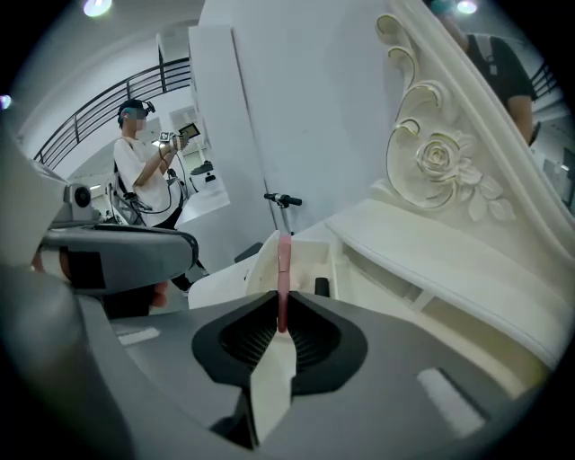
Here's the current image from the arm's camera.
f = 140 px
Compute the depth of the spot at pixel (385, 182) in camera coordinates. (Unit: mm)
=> Approximately 207 mm
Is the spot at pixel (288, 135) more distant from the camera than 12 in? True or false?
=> True
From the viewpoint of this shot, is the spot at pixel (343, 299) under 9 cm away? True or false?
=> False
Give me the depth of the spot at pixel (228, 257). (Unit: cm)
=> Approximately 90.6 cm
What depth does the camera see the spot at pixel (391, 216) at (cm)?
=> Approximately 18.9 cm
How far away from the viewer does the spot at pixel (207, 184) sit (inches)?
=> Approximately 76.5 in
